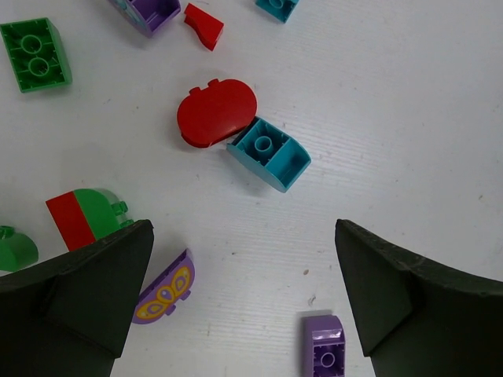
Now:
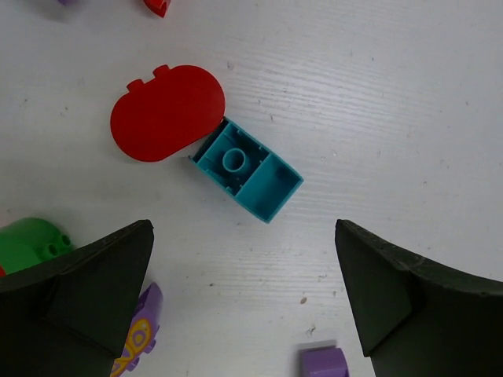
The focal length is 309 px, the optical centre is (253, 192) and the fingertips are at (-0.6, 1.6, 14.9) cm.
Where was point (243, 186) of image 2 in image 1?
[270, 160]
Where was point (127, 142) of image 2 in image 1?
[187, 130]
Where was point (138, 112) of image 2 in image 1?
[197, 109]
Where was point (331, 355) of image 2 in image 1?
[328, 320]
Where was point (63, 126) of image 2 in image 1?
[133, 120]
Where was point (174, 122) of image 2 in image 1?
[221, 117]
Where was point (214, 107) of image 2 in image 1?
[249, 109]
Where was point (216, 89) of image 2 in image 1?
[251, 96]
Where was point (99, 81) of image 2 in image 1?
[163, 90]
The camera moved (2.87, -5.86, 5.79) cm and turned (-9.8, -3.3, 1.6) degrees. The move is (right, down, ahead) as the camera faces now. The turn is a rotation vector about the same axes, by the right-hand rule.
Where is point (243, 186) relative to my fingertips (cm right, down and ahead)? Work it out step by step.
Same point in image 1: (270, 160)
Lens distortion: small
With the camera's turn undone = (270, 160) rotated by (9.8, 3.3, -1.6) degrees = (287, 104)
Shift in y = 104 - 186 = -82 px
Pixels from centre = 104 - 192 = -88 px
Depth = (focal length · move down - pixels from centre · move ahead) / shift = (309 · (-5.86) - (-88) · 5.79) / (-82) = (-1810.74 - (-509.52)) / (-82) = -1301.22 / (-82) = 15.9 cm
Right of the camera = (x - centre x) · depth / focal length = (243 - 253) · 15.9 / 309 = -0.5 cm
Down from the camera = (y - centre y) · depth / focal length = (186 - 192) · 15.9 / 309 = -0.3 cm
Offset = (right, down, depth) - fingertips = (-0.5, -0.3, 15.9) - (-0.6, 1.6, 14.9) = (0.1, -1.9, 1.0) cm
Between the fingers? no
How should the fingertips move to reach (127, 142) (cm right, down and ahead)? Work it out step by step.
Same point in image 1: (187, 130)
Lens distortion: small
With the camera's turn undone = (187, 130) rotated by (9.8, 3.3, -1.6) degrees = (200, 75)
Shift in x = 200 - 127 = 73 px
Pixels from centre = 200 - 253 = -53 px
Depth = (focal length · move right - pixels from centre · move ahead) / shift = (309 · 2.87 - (-53) · 5.79) / 73 = (886.83 - (-306.87)) / 73 = 1193.7 / 73 = 16.4 cm
Right of the camera = (x - centre x) · depth / focal length = (127 - 253) · 16.4 / 309 = -6.7 cm
Down from the camera = (y - centre y) · depth / focal length = (142 - 192) · 16.4 / 309 = -2.7 cm
Offset = (right, down, depth) - fingertips = (-6.7, -2.7, 16.4) - (-0.6, 1.6, 14.9) = (-6.1, -4.3, 1.5) cm
Between the fingers? no
